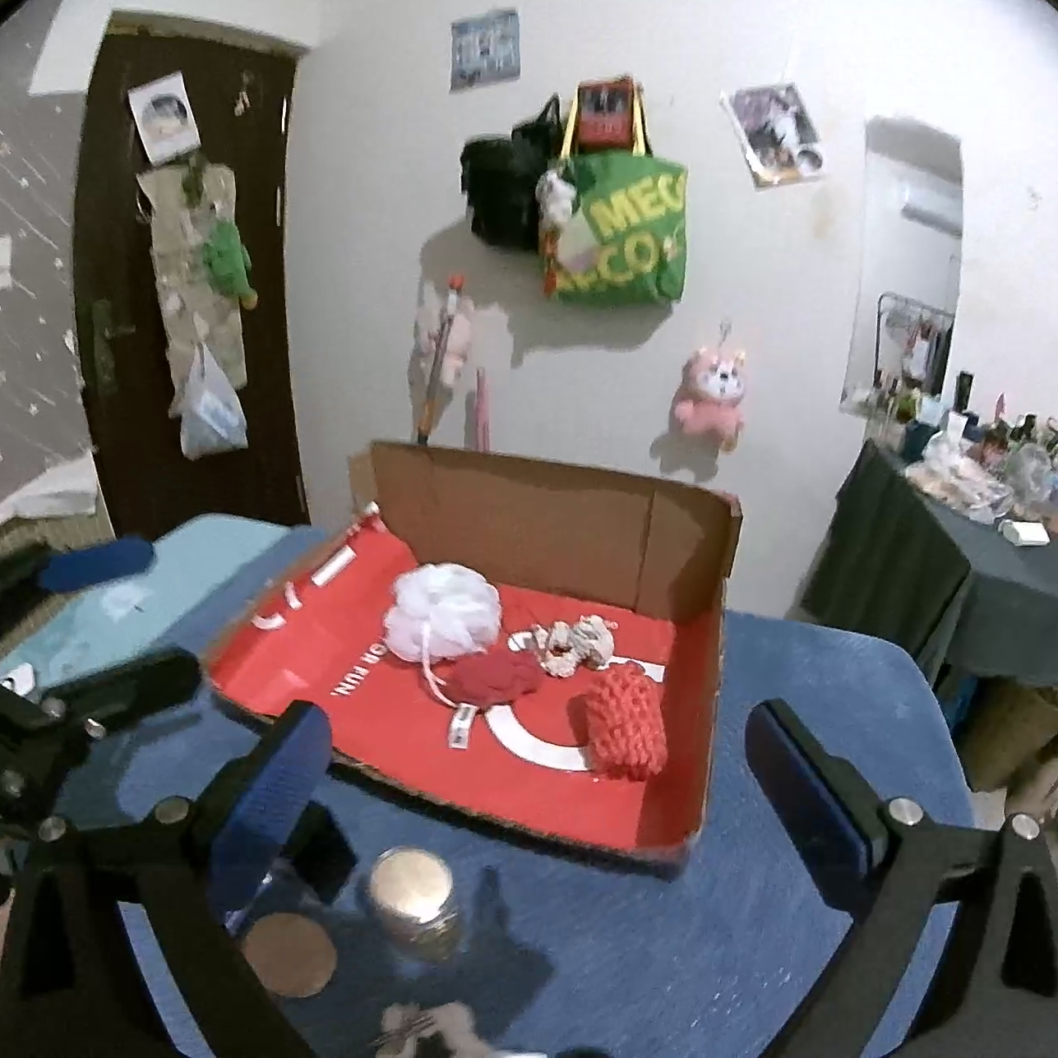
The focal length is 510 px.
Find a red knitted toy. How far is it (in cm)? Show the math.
Pixel: (624, 707)
Edge pixels: (587, 725), (662, 719)
Size in pixels = sqrt((662 - 587)**2 + (725 - 719)**2) = 75 px
Actual size ~ 5.0 cm
Distance from the camera = focal length * actual size / size in pixels = 510 * 5.0 / 75 = 34.0 cm
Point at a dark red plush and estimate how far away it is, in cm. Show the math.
Pixel: (496, 677)
Edge pixels: (444, 693), (538, 662)
Size in pixels = sqrt((538 - 444)**2 + (693 - 662)**2) = 99 px
Actual size ~ 7.5 cm
Distance from the camera = focal length * actual size / size in pixels = 510 * 7.5 / 99 = 38.6 cm
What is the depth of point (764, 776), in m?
0.095
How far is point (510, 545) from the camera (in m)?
0.489
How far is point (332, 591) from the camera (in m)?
0.446
